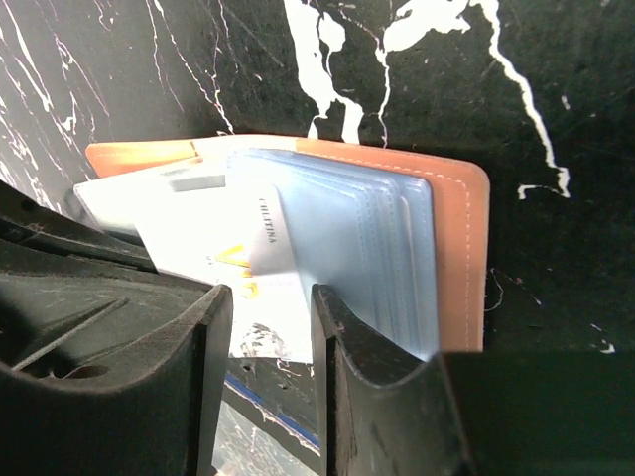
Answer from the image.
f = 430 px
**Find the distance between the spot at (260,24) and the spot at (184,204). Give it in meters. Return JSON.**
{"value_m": 0.066}

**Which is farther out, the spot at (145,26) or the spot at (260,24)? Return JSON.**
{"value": "spot at (145,26)"}

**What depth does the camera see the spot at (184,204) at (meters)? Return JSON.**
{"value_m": 0.150}

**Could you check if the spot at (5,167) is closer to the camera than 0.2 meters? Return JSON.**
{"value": false}

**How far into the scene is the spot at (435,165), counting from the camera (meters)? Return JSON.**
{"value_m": 0.106}

